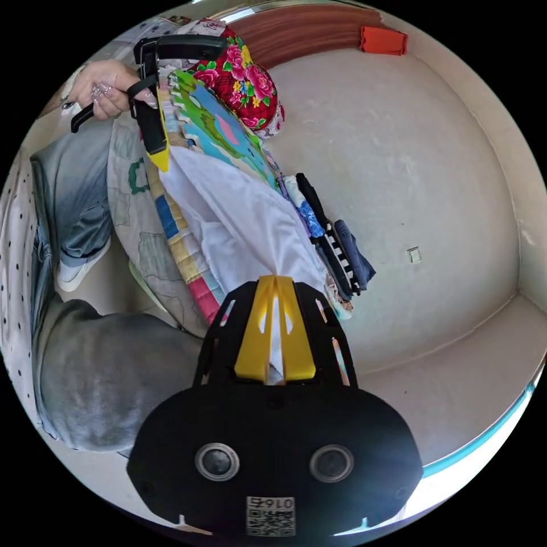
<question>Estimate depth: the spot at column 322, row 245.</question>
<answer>about 110.2 cm</answer>
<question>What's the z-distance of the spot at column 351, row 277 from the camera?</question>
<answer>about 104.6 cm</answer>
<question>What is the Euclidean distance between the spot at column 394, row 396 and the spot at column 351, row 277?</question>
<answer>about 179.5 cm</answer>
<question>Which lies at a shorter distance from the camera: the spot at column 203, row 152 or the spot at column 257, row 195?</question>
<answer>the spot at column 203, row 152</answer>
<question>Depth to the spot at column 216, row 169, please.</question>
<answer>about 30.3 cm</answer>
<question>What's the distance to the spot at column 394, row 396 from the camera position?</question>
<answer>about 134.2 cm</answer>
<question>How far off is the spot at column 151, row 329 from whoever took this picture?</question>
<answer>about 29.8 cm</answer>
